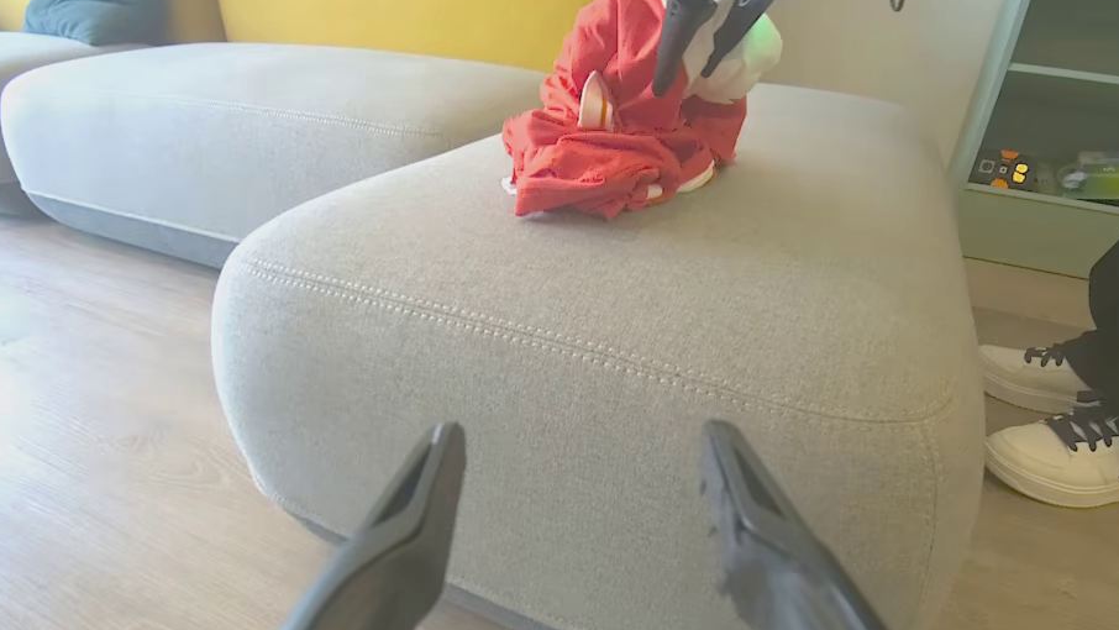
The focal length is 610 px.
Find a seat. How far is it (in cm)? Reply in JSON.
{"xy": [604, 336], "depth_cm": 35.1}
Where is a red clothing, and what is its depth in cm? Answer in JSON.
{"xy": [614, 127], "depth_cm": 42.8}
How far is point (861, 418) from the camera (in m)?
0.31
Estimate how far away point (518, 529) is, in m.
0.40
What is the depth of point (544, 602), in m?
0.43
